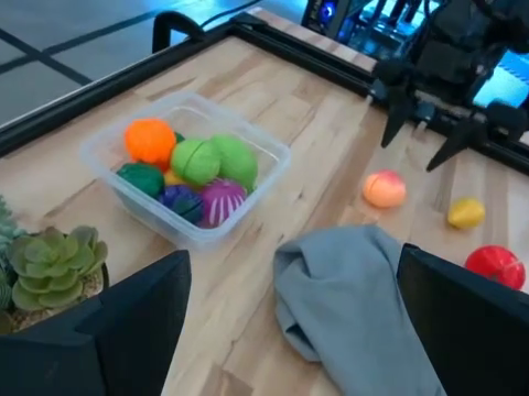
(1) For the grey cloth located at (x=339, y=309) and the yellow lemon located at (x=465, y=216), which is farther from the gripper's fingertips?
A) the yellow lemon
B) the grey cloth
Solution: A) the yellow lemon
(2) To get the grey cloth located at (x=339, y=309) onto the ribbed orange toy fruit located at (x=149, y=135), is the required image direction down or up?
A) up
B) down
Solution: A) up
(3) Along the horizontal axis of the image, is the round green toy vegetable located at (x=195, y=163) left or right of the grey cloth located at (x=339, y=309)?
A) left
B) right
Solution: A) left
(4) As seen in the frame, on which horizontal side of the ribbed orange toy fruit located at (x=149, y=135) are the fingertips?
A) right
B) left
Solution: A) right
